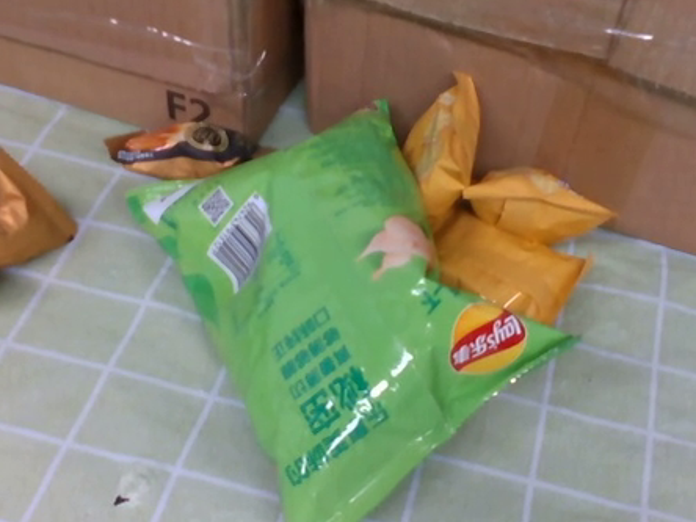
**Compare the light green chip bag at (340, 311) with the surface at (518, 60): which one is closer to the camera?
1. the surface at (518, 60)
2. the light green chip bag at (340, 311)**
2

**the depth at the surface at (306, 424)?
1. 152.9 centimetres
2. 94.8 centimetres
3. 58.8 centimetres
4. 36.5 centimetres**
4

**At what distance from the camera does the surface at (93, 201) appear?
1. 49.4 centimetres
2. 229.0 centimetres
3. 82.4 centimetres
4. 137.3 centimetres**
1

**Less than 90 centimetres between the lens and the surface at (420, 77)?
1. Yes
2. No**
1

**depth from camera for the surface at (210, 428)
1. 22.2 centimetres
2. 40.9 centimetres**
2

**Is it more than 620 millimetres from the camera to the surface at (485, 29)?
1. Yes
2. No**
2

